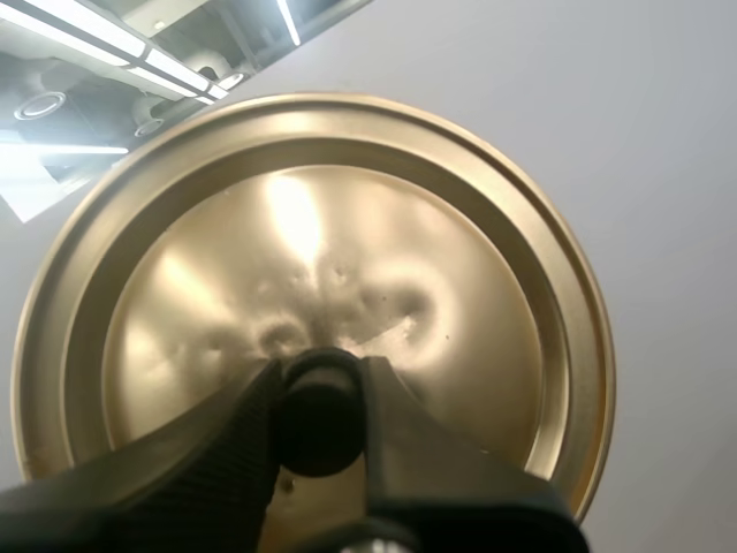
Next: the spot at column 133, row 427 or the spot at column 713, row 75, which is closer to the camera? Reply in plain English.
The spot at column 133, row 427, it seems.
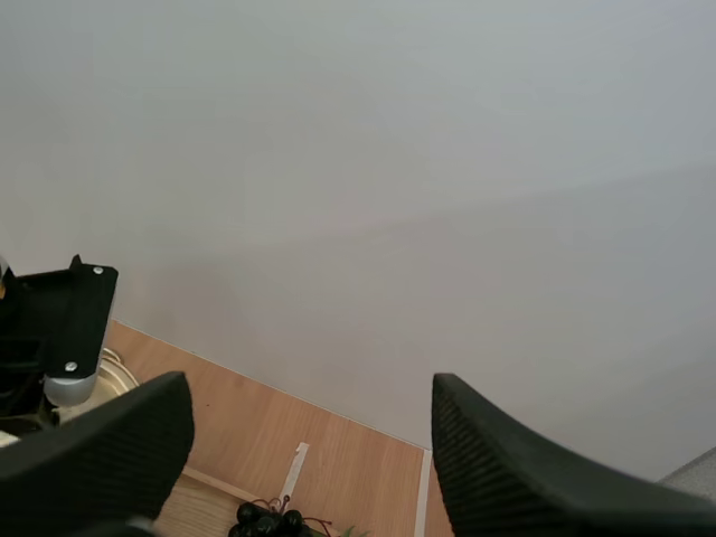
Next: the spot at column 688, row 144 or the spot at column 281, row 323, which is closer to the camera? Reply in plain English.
The spot at column 688, row 144, it seems.
